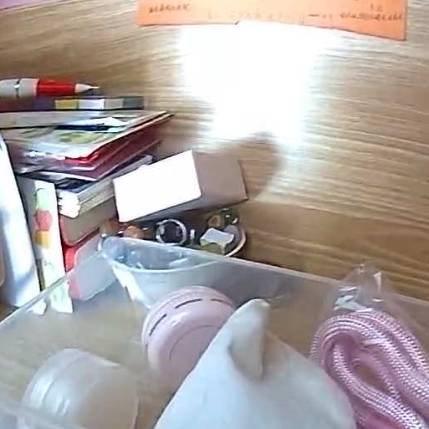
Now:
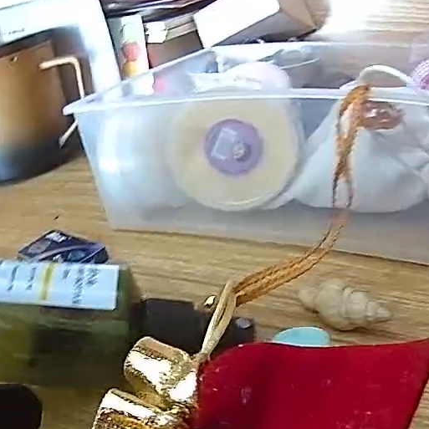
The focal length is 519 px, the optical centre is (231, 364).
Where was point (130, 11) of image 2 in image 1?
[43, 175]
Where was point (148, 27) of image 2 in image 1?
[61, 195]
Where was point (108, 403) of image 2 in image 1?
out of view
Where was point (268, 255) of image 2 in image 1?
out of view
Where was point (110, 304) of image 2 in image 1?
out of view
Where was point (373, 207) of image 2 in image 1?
out of view
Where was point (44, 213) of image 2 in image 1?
out of view
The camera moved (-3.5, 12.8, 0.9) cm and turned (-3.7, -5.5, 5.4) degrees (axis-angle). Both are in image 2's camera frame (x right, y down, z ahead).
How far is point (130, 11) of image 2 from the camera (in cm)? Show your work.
Match in image 1: (43, 175)
Lens distortion: too large to triangulate
Depth ≈ 32.8 cm
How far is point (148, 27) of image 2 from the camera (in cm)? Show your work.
Match in image 1: (61, 195)
Lens distortion: too large to triangulate
Depth ≈ 33.1 cm
